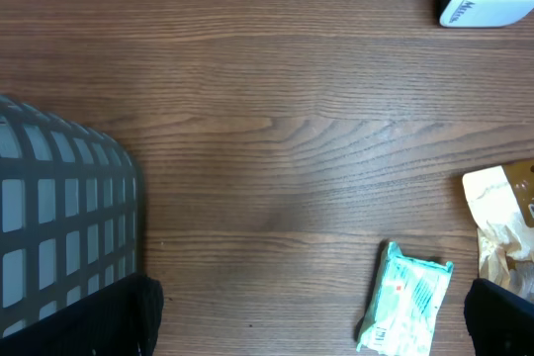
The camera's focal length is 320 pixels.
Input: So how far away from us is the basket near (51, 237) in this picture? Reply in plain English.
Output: The distance from the camera to the basket near (51, 237) is 18 cm.
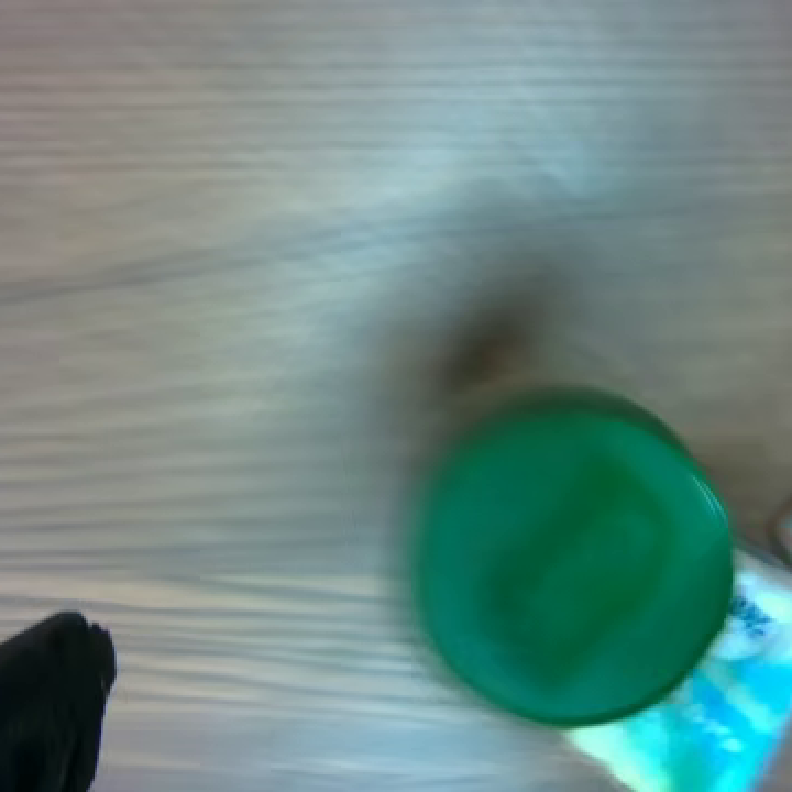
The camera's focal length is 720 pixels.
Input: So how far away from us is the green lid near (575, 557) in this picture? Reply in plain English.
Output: The distance from the camera to the green lid near (575, 557) is 13 cm.
